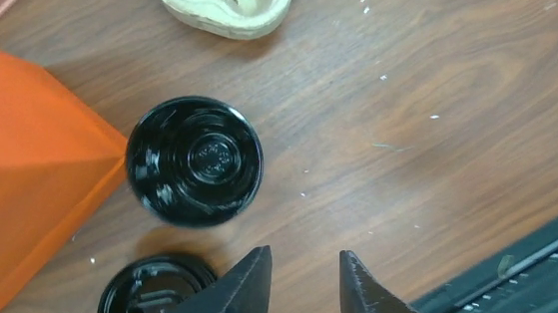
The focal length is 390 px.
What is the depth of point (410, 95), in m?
0.381
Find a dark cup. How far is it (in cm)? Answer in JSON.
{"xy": [194, 149], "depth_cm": 33.7}
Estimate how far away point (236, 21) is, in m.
0.282
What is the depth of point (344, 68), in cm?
36.8
